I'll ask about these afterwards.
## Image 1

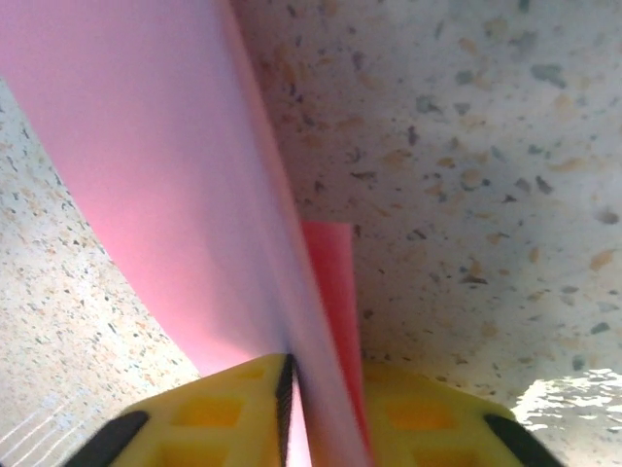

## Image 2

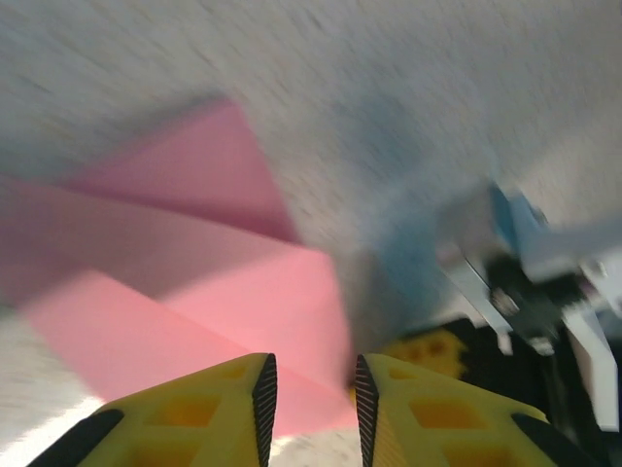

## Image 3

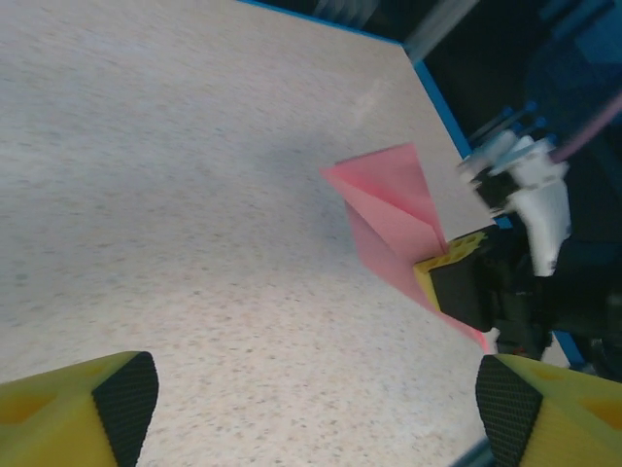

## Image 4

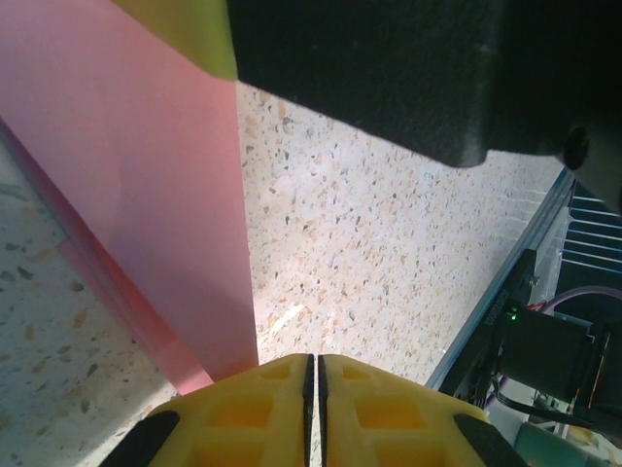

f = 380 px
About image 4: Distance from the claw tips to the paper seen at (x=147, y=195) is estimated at 0.057 m.
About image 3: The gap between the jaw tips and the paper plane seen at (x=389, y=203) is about 0.210 m.
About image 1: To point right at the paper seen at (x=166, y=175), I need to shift 0.034 m to the left and 0.046 m up.
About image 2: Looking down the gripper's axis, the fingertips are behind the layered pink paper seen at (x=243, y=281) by 0.061 m.
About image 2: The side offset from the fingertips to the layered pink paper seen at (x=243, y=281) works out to 0.030 m to the left.
